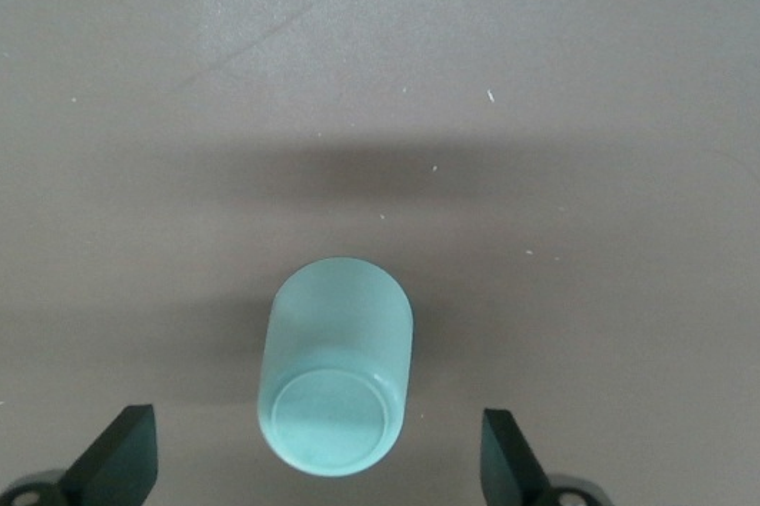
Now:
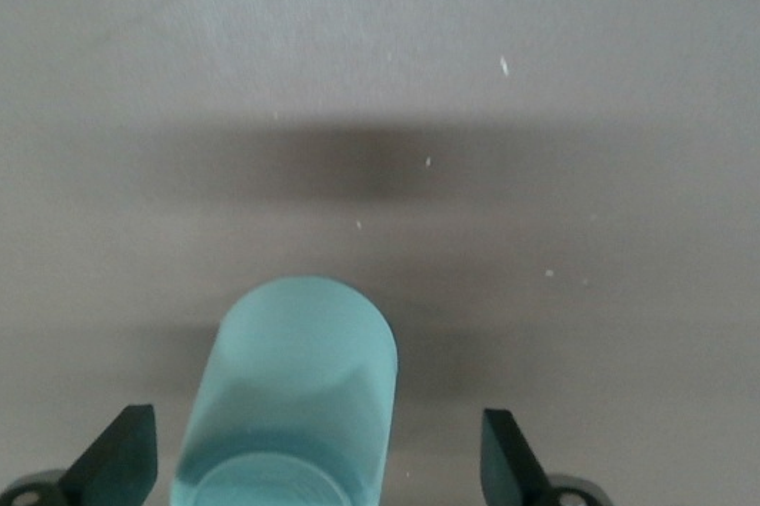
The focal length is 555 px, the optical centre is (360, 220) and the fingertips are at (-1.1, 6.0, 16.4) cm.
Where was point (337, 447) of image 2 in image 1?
[376, 367]
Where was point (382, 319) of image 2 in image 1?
[400, 289]
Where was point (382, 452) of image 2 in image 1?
[405, 385]
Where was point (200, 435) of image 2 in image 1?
[276, 363]
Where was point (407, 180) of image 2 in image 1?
[419, 183]
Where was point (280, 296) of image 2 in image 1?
[325, 272]
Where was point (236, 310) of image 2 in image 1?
[291, 282]
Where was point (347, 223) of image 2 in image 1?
[374, 217]
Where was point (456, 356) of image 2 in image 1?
[458, 319]
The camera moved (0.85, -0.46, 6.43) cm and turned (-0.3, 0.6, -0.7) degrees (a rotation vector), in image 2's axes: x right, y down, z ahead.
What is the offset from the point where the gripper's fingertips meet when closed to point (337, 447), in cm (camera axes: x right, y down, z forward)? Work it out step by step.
Match in image 1: (376, 367)
Lens distortion: small
With the camera's turn undone = (376, 367) rotated by (0.3, -0.6, 0.7) degrees = (368, 364)
Shift in y = 364 - 447 = -83 px
Pixels from centre = 364 - 220 = 144 px
Depth = (focal length * move down - pixels from centre * move ahead) / shift = (555 * (-0.46) - 144 * 6.43) / (-83) = (-255.3 - 925.92) / (-83) = -1181.22 / (-83) = 14.2 cm
Right of the camera = (x - centre x) * depth / focal length = (337 - 360) * 14.2 / 555 = -0.6 cm
Down from the camera = (y - centre y) * depth / focal length = (447 - 220) * 14.2 / 555 = 5.8 cm
From the fingertips = (right, down, depth) - fingertips = (-0.6, 5.8, 14.2) - (-1.1, 6.0, 16.4) = (0.5, -0.2, -2.2) cm
Between the fingers? yes
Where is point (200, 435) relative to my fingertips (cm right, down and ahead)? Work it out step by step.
Match in image 1: (276, 363)
Lens distortion: small
With the camera's turn undone = (276, 363) rotated by (0.3, -0.6, 0.7) degrees = (268, 359)
Shift in y = 359 - 435 = -76 px
Pixels from centre = 359 - 220 = 139 px
Depth = (focal length * move down - pixels from centre * move ahead) / shift = (555 * (-0.46) - 139 * 6.43) / (-76) = (-255.3 - 893.77) / (-76) = -1149.07 / (-76) = 15.1 cm
Right of the camera = (x - centre x) * depth / focal length = (200 - 360) * 15.1 / 555 = -4.4 cm
Down from the camera = (y - centre y) * depth / focal length = (435 - 220) * 15.1 / 555 = 5.8 cm
From the fingertips = (right, down, depth) - fingertips = (-4.4, 5.8, 15.1) - (-1.1, 6.0, 16.4) = (-3.3, -0.2, -1.3) cm
Between the fingers? maybe
